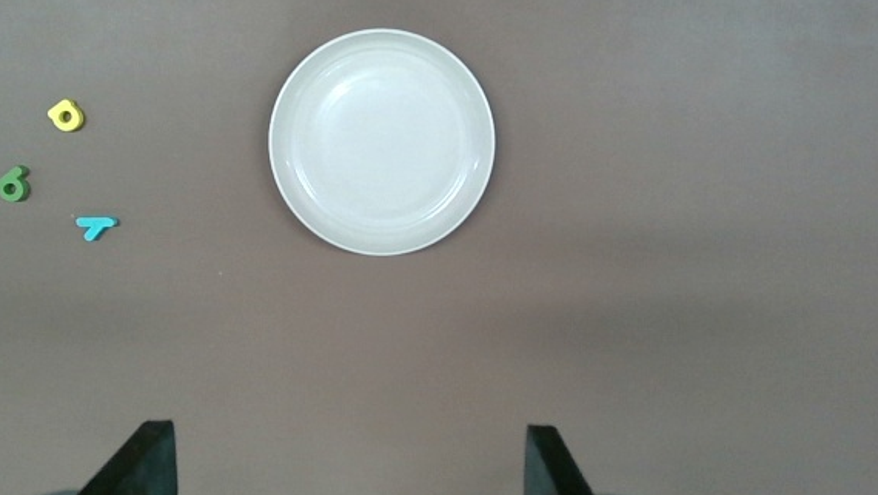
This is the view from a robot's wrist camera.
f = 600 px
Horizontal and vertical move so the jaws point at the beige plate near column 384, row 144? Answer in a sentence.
The offset is 0.5 cm to the right and 8.5 cm up.
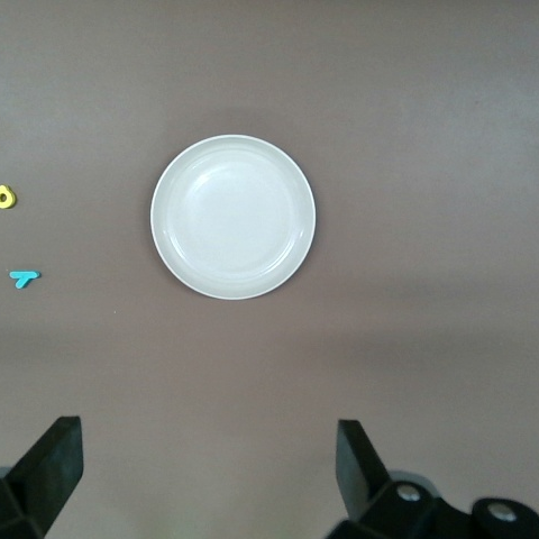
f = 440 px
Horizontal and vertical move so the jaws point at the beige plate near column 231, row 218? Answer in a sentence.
The offset is 0.2 cm to the right and 8.1 cm up.
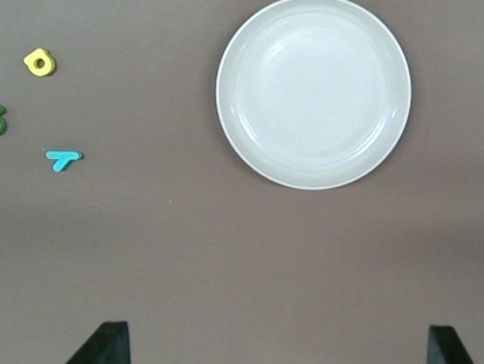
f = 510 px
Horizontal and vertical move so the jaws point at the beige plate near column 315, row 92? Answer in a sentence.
The offset is 1.3 cm to the right and 7.8 cm up.
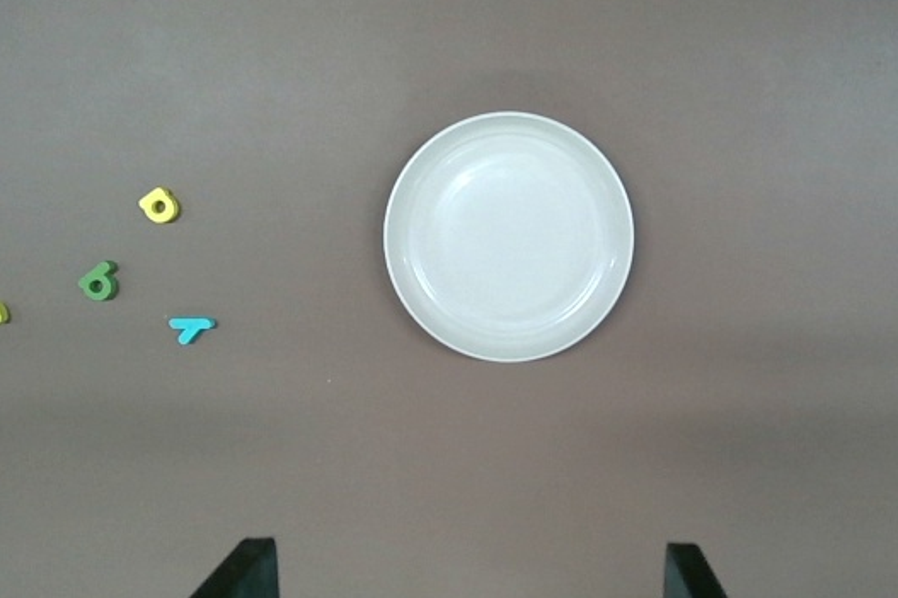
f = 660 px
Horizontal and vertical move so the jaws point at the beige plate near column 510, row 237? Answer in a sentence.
The offset is 0.6 cm to the right and 8.1 cm up.
